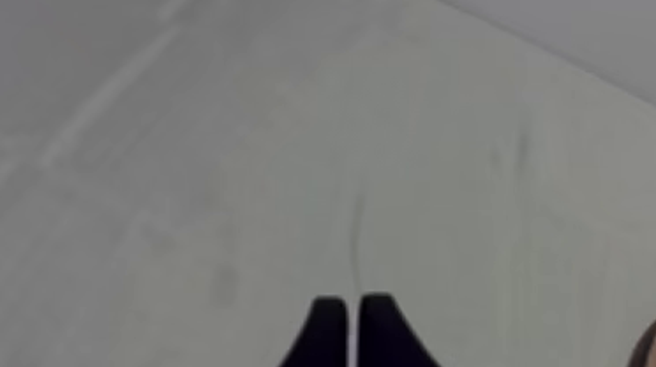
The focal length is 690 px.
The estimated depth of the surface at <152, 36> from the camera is 0.495 metres.
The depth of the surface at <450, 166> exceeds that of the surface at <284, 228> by 0.081 metres.
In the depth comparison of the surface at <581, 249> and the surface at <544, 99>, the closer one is the surface at <581, 249>.
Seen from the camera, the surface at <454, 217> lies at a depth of 0.431 metres.
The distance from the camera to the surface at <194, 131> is 0.429 metres.
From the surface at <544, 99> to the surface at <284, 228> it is 0.304 metres.
